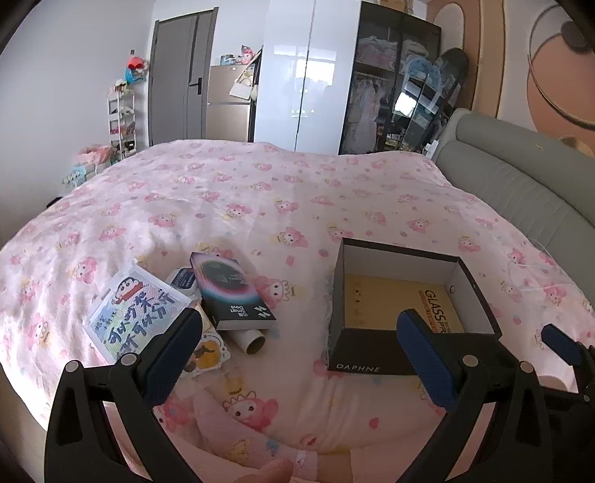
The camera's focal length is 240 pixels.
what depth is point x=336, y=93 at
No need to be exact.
1.7 m
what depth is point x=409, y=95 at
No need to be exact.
1.6 m
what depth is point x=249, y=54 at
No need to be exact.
1.6 m
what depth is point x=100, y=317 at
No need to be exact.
0.3 m
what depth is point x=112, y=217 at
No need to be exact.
0.5 m
